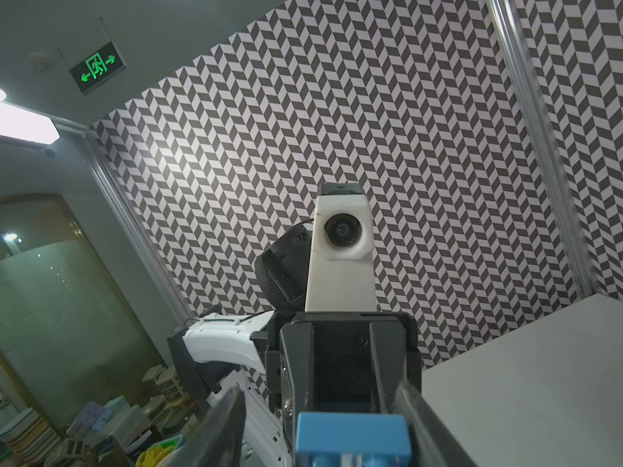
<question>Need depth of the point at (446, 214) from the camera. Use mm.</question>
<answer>About 714 mm</answer>
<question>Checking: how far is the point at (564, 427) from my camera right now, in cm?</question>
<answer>About 44.8 cm</answer>
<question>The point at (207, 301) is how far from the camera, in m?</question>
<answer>About 0.736 m</answer>
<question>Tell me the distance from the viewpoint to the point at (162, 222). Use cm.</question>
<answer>About 68.4 cm</answer>
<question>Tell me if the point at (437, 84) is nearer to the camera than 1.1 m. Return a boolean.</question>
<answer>True</answer>
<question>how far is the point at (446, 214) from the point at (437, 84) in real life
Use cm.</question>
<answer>About 29.4 cm</answer>
